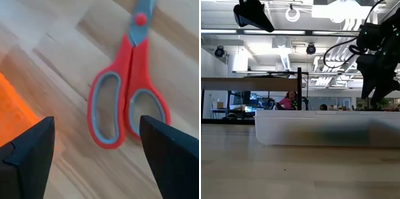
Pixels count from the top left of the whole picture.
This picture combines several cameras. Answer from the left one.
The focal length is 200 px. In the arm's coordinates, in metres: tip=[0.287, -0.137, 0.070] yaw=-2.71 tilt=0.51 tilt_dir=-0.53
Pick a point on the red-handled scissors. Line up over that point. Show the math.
Red-handled scissors: at (129, 96)
Where the gripper would land: (117, 115)
Error right in the picture ~ 0.010 m
Error up in the picture ~ 0.017 m
Picture right, in the arm's axes = (cos(yaw), sin(yaw)) = (cos(-2.71), sin(-2.71)) = (-0.908, -0.418)
Picture up, in the arm's axes = (-sin(yaw), cos(yaw)) = (0.418, -0.908)
Move = error right * picture right + error up * picture up = 0.010 * (-0.908, -0.418) + 0.017 * (0.418, -0.908) = (-0.002, -0.020) m
Goal = tip + move = (0.287, -0.137) + (-0.002, -0.020) = (0.285, -0.157) m
Distance to move = sqrt((-0.002)**2 + (-0.020)**2) = 0.02010 m
Lined up before the move (within 0.02 m)? 0.02010 >= 0.02, so no
